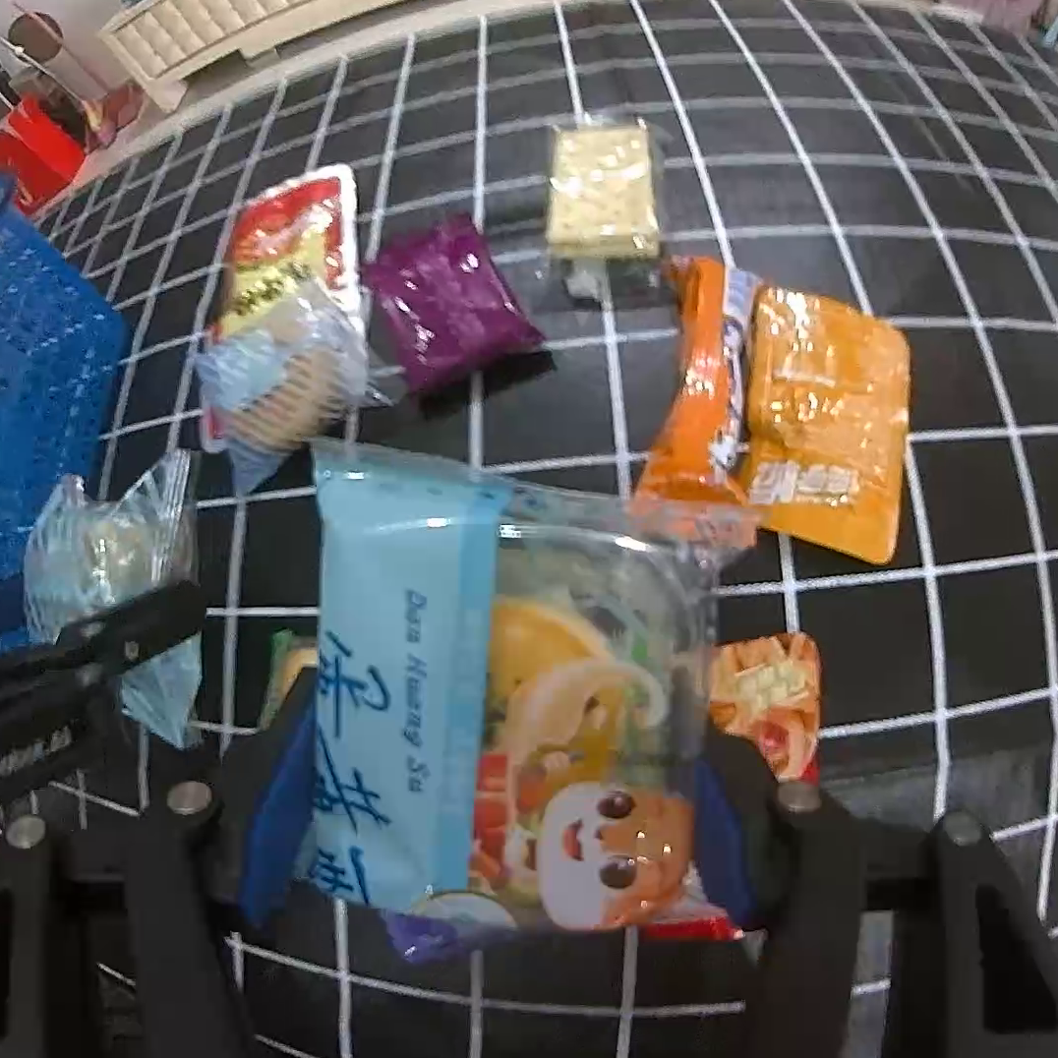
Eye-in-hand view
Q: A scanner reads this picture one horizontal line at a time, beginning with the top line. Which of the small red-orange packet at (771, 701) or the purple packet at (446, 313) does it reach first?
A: the purple packet
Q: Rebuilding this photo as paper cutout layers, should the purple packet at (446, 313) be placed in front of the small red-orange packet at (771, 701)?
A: no
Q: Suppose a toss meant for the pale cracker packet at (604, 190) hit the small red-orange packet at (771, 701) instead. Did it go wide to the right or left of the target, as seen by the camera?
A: right
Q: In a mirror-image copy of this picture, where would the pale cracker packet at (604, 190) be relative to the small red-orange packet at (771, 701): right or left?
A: right
